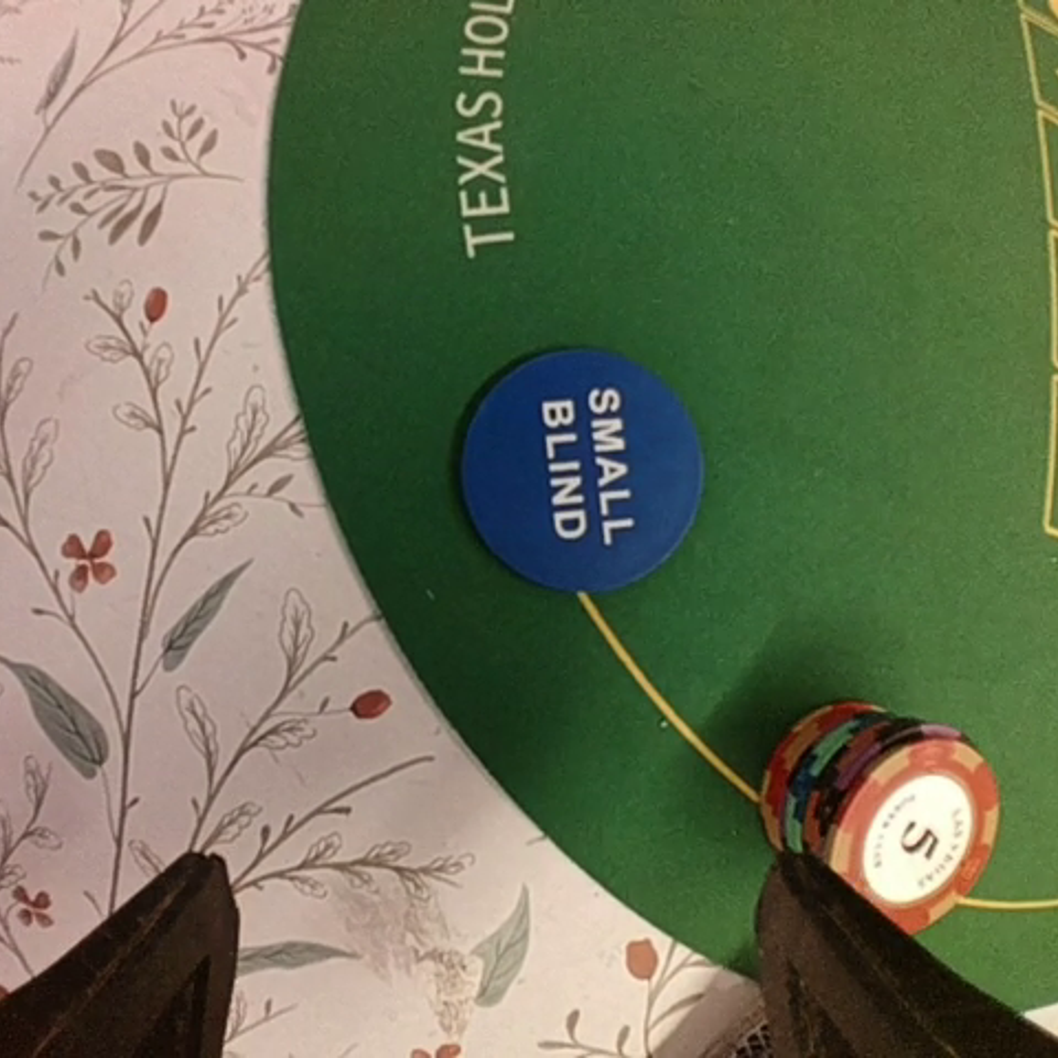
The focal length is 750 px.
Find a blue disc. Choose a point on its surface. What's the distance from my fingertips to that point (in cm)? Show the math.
Where the fingertips would meet: pixel (498, 899), depth ≈ 9.4 cm
Blue disc: pixel (583, 457), depth ≈ 14.7 cm
Ahead = object depth − fingertip depth = 14.7 − 9.4 = 5.3 cm
Right of the fingertips ≈ 1.7 cm
Down from the fingertips ≈ -6.4 cm
Total distance = √(ahead² + right² + down²) = √(5.3² + 1.7² + (-6.4)²) = 8.5 cm
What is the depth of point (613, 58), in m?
0.158
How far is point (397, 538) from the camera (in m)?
0.148
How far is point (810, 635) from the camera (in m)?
0.151
